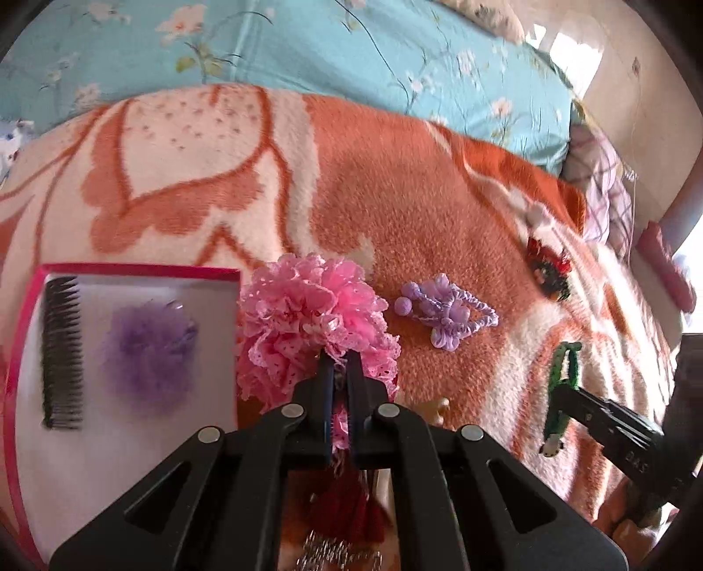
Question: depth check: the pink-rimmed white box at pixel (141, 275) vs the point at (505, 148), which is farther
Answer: point at (505, 148)

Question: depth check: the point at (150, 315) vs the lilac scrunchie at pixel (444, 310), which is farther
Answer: lilac scrunchie at pixel (444, 310)

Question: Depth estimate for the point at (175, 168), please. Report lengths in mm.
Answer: 242

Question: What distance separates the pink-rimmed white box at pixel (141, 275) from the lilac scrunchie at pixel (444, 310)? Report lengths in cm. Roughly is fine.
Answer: 26

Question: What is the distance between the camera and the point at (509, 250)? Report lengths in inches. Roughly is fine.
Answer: 12

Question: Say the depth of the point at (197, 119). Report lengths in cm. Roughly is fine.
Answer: 25

